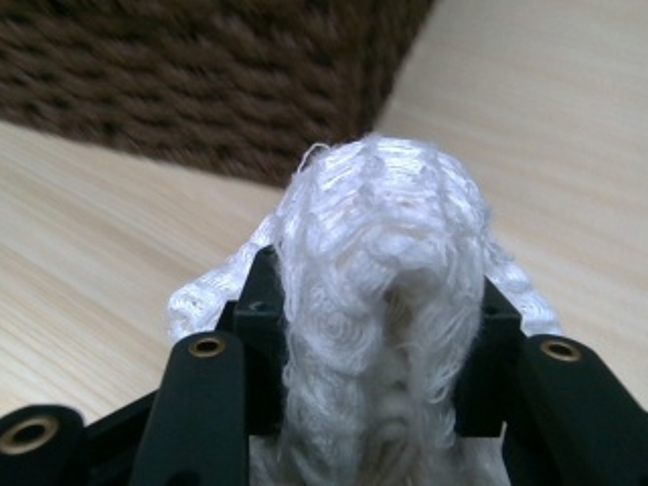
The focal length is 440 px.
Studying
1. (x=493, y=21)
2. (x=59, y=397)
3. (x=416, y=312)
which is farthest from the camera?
(x=493, y=21)

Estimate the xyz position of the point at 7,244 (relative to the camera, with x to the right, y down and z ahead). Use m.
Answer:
(-0.120, 0.000, 0.163)

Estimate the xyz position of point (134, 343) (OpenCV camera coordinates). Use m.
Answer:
(-0.063, 0.033, 0.144)

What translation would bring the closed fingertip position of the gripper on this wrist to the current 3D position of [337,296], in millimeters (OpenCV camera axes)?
(-4, 2, -43)

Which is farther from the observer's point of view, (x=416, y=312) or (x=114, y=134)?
(x=114, y=134)

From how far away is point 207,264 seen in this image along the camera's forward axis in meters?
0.163

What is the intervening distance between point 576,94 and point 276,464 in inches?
9.36

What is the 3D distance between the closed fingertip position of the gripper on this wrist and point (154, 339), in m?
0.075

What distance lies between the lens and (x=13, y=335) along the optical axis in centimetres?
14.3

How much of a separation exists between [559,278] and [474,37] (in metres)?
0.162

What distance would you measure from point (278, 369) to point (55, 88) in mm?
162

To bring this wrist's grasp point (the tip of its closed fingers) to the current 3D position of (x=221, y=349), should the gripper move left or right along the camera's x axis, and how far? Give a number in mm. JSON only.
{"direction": "left", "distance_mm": 22}

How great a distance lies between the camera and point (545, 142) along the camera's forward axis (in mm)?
209

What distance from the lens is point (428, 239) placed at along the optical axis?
6.9 centimetres

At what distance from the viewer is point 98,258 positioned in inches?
6.36

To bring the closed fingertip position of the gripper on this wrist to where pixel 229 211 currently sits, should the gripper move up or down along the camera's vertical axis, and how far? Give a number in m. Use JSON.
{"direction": "up", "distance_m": 0.019}

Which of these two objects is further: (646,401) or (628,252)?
(628,252)

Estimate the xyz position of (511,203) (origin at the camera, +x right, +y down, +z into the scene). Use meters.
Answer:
(0.078, -0.017, 0.186)

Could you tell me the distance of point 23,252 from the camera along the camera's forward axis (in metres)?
0.161

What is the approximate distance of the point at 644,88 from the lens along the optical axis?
238mm

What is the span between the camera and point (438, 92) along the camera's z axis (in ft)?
0.745

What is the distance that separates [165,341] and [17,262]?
0.067m

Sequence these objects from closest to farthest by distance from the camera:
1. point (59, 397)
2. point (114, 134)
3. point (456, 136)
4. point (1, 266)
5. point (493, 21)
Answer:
point (59, 397) < point (1, 266) < point (114, 134) < point (456, 136) < point (493, 21)

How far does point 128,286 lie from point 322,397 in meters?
0.109

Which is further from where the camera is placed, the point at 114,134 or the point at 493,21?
the point at 493,21

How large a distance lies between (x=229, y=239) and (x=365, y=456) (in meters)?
0.108

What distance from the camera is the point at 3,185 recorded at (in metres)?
0.179
